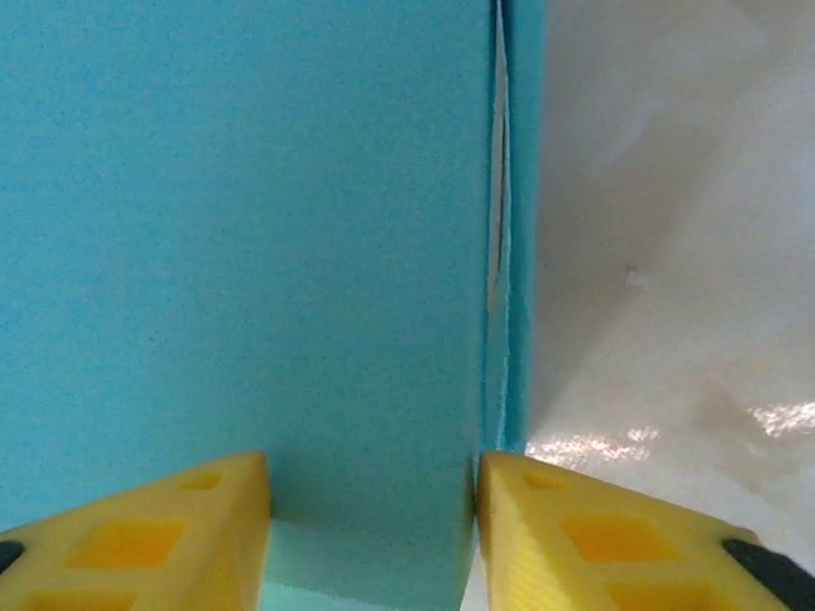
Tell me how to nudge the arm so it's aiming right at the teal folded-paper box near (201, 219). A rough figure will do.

Left 3 centimetres, then up 4 centimetres.

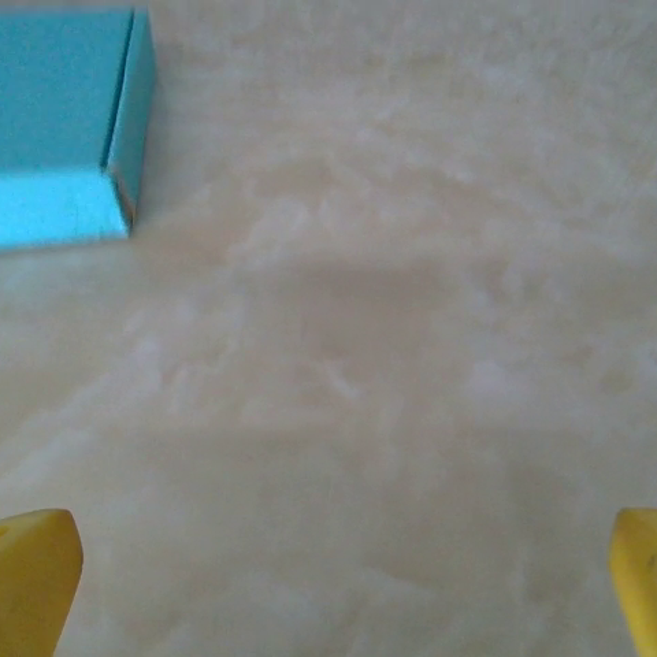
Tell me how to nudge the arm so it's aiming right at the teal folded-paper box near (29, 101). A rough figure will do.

Left 12 centimetres, then up 6 centimetres.

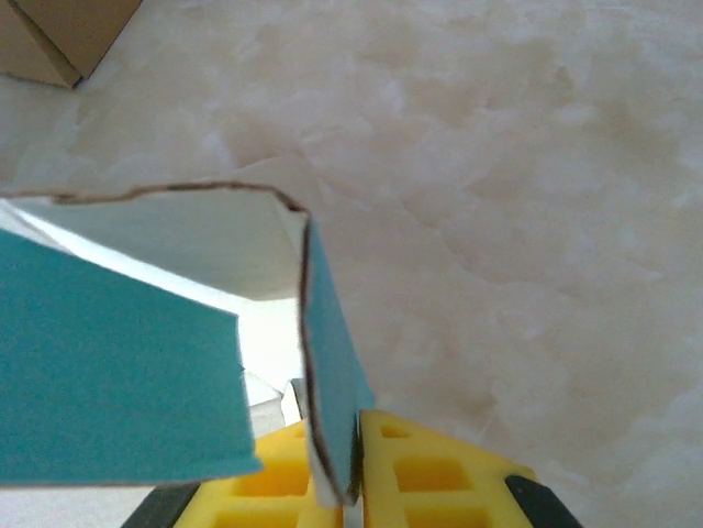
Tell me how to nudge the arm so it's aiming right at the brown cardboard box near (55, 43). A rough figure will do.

Left 14 centimetres, then up 8 centimetres.

